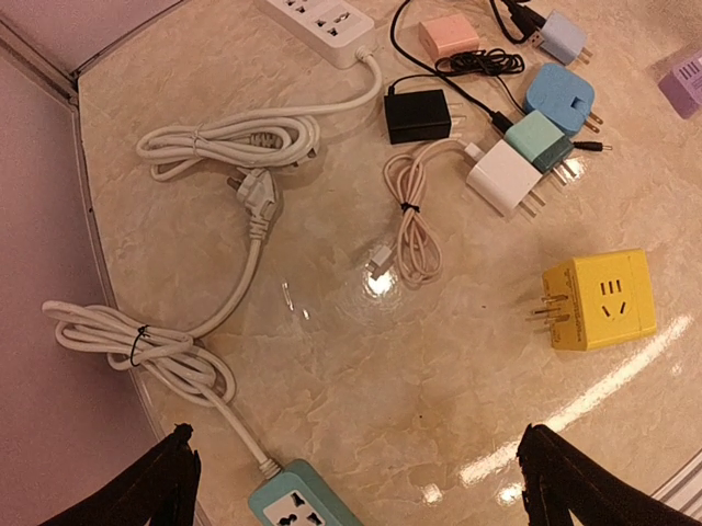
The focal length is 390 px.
Prompt: If the goal is to move the gripper away from the white power strip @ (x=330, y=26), is the correct sideways direction left or right?
A: left B: right
Response: B: right

Prompt: Going from the white power strip @ (x=330, y=26) to the pink adapter @ (x=450, y=35), what are the camera-frame left/right, up/down and forward/back distances?
A: right: 10.5 cm, down: 1.4 cm and back: 1.3 cm B: left: 10.5 cm, down: 1.4 cm and back: 1.3 cm
Response: A: right: 10.5 cm, down: 1.4 cm and back: 1.3 cm

